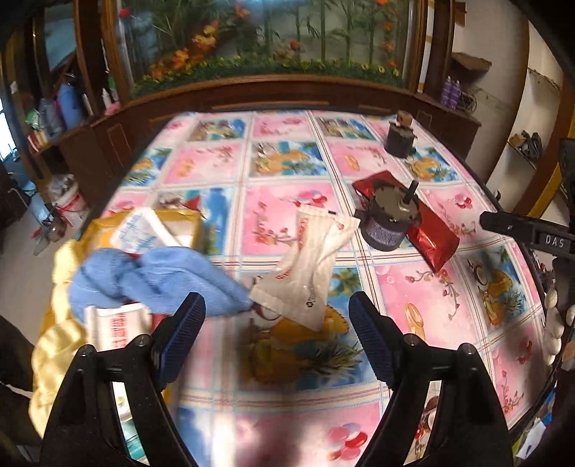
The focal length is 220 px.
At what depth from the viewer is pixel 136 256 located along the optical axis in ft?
0.640

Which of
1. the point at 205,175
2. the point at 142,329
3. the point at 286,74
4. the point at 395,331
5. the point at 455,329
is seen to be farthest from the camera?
the point at 286,74

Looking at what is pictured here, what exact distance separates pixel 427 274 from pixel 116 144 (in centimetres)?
154.5

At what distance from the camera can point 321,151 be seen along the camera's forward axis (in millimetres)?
381

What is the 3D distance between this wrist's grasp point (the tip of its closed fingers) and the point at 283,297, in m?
0.064

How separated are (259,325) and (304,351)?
0.047 meters

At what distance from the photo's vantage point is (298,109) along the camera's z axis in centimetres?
52.6

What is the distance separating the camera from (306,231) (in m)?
0.225

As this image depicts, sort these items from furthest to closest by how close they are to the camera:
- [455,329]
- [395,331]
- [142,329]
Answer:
[455,329] → [142,329] → [395,331]

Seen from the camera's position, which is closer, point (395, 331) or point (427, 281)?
point (395, 331)

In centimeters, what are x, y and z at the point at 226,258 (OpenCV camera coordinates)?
(-5.5, 2.5, 23.7)

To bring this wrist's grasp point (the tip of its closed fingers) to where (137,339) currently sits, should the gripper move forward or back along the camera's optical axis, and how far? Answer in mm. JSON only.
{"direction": "back", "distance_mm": 64}

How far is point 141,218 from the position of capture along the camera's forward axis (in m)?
0.217

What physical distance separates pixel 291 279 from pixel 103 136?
1431 millimetres

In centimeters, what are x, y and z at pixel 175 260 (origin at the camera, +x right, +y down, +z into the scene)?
(-8.9, 2.3, 18.2)

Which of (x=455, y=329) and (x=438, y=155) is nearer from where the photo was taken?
(x=455, y=329)

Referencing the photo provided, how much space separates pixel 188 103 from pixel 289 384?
1301 millimetres

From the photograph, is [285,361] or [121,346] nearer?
[121,346]

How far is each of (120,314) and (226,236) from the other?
0.149 m

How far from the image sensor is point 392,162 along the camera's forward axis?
0.366 meters

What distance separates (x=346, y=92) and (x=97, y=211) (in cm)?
125.1

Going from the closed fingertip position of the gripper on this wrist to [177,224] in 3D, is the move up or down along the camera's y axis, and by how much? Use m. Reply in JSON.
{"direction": "up", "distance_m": 0.048}

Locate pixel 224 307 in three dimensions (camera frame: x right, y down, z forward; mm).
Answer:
(-43, 60, 176)

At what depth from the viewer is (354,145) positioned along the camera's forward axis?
399 mm

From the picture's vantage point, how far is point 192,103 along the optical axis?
100.4cm

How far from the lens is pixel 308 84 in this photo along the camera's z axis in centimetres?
96.8

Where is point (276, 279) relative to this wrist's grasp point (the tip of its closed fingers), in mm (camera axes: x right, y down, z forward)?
(1, 5, 68)
